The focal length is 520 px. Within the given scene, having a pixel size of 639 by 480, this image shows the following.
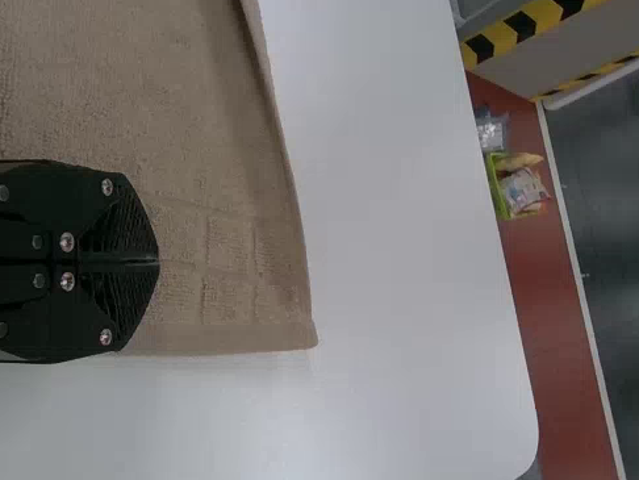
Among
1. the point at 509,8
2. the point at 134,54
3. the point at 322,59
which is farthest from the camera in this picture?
the point at 509,8

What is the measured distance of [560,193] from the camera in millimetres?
2866

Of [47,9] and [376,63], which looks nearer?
[47,9]

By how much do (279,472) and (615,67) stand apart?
2.941m

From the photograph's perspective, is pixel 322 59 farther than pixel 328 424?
Yes

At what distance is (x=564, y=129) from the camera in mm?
3161

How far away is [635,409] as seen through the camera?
294.1 centimetres

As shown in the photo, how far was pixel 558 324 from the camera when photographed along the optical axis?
96.66 inches

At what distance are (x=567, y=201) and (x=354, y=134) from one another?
114.14 inches

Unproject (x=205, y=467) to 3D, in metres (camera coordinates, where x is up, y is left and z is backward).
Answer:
(-0.103, 0.051, -0.230)

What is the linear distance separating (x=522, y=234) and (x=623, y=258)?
1.515 metres

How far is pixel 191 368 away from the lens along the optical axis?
23.8 cm

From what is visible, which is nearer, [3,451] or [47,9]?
[3,451]

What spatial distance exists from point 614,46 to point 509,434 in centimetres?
251.0

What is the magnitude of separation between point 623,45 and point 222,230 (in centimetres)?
267.6

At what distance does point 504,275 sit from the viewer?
45.1 cm

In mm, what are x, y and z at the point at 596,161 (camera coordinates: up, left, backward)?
(534, -1867, -3459)

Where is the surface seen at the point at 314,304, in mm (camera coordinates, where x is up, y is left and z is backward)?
(-37, 3, -298)

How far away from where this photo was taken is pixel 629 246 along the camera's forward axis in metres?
3.559

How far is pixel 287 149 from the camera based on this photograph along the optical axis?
313mm

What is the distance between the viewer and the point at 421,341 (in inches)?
13.93

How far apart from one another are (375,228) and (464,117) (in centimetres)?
18.5

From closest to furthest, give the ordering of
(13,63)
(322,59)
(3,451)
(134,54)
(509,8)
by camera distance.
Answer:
1. (3,451)
2. (13,63)
3. (134,54)
4. (322,59)
5. (509,8)
